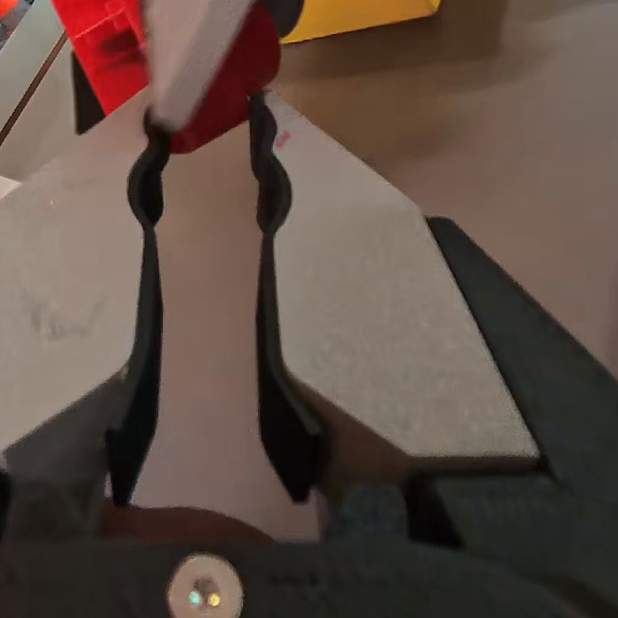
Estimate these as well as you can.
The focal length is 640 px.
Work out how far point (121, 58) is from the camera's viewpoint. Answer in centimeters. Point (121, 58) sits about 12.0 cm away.
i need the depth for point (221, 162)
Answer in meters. 0.401 m.
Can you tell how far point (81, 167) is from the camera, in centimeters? I'd say 9.8 cm.
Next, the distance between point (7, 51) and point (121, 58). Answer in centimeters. 75.1 cm
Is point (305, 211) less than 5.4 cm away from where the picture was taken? no
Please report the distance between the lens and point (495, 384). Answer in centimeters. 7.9 cm from the camera.
